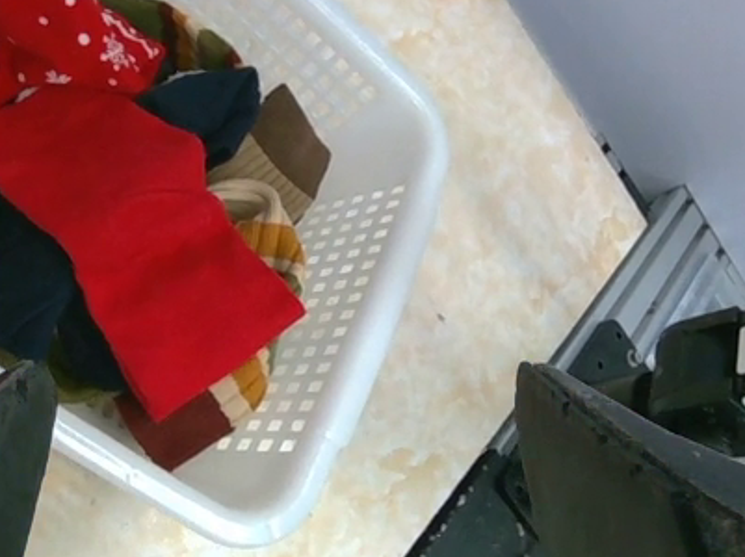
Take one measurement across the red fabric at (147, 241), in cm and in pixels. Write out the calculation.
True size ≈ 15.4 cm
Opposite edges: (38, 92), (238, 366)
Size in the image = √((238 − 38)² + (366 − 92)²) = 339 px
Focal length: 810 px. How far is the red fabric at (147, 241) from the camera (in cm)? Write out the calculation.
Depth = focal length × true size / size in the image = 810 × 15.4 / 339 = 36.8 cm
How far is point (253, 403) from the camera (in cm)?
37.0
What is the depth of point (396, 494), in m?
0.486
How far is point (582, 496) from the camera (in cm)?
11.6
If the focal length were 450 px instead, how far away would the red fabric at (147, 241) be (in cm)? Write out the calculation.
Depth = focal length × true size / size in the image = 450 × 15.4 / 339 = 20.4 cm
